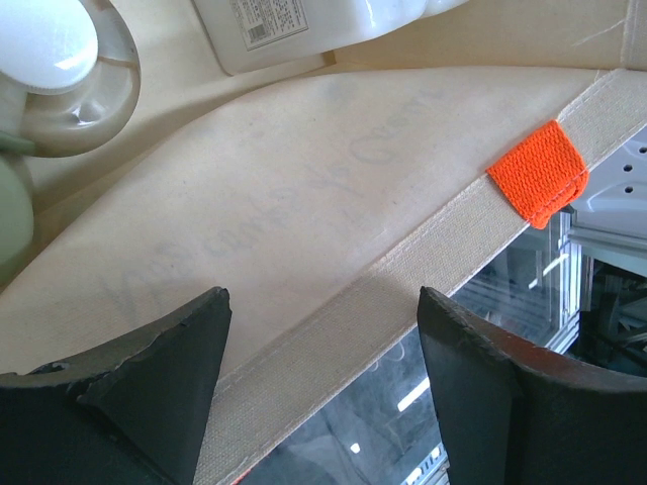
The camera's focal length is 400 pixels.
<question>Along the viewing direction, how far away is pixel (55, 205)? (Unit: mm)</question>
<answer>Roughly 250 millimeters.</answer>
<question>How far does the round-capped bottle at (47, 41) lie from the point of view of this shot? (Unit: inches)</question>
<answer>That's 4.2 inches.</answer>
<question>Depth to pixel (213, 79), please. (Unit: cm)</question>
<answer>Depth: 28.8 centimeters.</answer>
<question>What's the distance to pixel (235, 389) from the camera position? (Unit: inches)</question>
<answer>Around 5.3 inches.</answer>
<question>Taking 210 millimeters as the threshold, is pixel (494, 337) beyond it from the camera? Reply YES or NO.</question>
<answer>NO</answer>
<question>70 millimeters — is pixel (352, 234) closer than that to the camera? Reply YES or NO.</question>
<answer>NO</answer>
